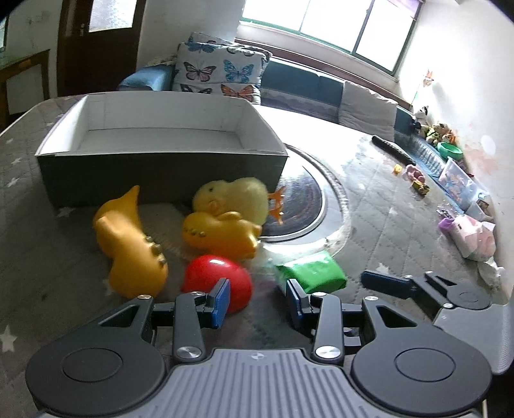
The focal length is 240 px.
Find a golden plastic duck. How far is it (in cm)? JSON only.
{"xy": [227, 235], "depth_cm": 19.9}
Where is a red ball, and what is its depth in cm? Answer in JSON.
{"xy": [204, 272], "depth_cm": 17.4}
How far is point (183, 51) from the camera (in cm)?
121.2
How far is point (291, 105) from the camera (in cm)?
173.2
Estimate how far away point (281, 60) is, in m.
1.59
